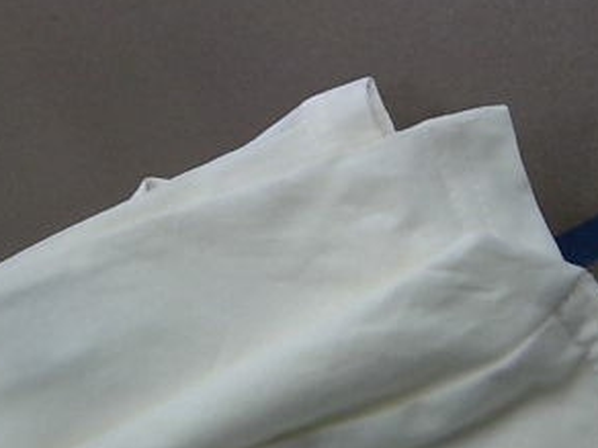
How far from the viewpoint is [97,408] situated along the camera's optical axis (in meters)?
0.27

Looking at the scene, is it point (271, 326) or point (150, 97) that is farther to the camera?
point (150, 97)

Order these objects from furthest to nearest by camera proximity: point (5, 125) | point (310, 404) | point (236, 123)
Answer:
point (5, 125), point (236, 123), point (310, 404)

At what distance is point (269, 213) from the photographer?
10.23 inches

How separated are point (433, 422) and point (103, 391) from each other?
9.1 cm

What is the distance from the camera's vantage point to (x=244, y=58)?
272 mm

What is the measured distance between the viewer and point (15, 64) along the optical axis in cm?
29.5

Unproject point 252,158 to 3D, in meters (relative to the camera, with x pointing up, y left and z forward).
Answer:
(0.018, 0.013, 0.266)

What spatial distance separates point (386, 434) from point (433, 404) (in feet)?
0.05

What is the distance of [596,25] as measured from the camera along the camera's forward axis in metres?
0.24

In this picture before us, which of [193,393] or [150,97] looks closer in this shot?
[193,393]

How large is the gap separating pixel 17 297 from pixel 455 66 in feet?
0.46

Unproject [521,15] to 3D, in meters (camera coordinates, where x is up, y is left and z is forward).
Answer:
(0.055, -0.059, 0.248)

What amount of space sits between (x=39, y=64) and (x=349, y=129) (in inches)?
4.10

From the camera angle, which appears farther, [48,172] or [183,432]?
[48,172]

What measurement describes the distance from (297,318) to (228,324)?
2.0 centimetres

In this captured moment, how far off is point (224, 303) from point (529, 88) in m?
0.10

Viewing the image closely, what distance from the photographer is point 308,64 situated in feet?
0.87

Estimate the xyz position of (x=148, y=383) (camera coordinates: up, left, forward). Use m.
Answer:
(-0.044, 0.041, 0.263)

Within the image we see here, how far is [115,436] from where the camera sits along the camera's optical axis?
10.22 inches

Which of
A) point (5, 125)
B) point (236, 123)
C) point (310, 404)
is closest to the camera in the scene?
point (310, 404)

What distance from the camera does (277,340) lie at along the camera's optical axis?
0.25 meters

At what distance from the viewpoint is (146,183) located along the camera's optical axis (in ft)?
0.90
